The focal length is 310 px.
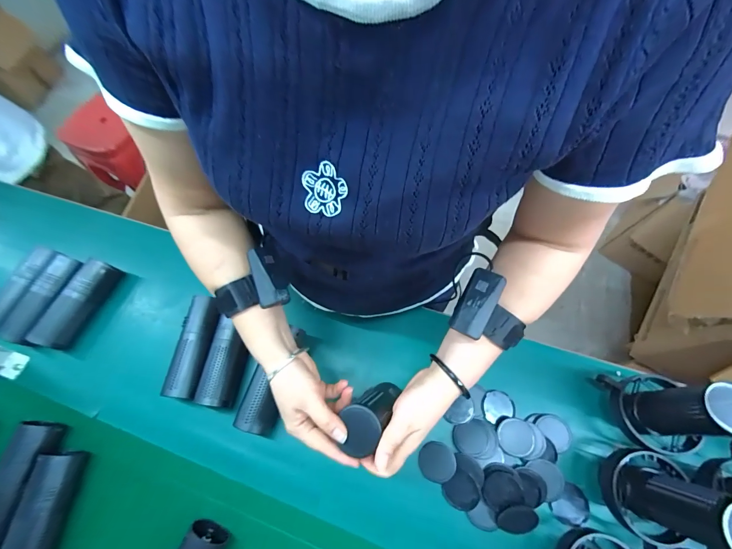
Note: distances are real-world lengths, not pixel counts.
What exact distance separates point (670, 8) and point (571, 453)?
53.5 centimetres

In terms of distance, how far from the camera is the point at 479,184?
7.48 inches

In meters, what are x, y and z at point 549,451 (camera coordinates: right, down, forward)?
(0.265, 0.256, 0.445)

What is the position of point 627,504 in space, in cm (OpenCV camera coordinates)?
(32.7, 28.7, 38.4)

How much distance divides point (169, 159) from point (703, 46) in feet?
1.279

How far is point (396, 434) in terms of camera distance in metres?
0.320

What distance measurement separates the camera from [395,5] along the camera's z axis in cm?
13.6

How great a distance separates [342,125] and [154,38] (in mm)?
118

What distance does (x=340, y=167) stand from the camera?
0.678 feet

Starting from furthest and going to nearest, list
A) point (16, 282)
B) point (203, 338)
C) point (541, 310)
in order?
point (16, 282), point (203, 338), point (541, 310)

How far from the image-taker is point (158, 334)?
0.574m

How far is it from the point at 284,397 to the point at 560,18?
0.367 metres

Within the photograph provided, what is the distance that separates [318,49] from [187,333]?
48.2cm

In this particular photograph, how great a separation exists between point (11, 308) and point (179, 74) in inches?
24.97

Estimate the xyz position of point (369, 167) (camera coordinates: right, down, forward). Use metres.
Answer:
(0.002, -0.070, 0.201)

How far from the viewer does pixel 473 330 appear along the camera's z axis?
0.990 ft

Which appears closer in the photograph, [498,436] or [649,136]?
[649,136]

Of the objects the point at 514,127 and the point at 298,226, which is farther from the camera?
the point at 298,226

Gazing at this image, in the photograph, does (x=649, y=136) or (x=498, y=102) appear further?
(x=649, y=136)

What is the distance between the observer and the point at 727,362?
56.5 centimetres

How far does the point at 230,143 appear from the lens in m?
0.211

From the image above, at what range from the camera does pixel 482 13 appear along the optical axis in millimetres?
146

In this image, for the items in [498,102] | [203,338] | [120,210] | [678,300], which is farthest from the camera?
[120,210]
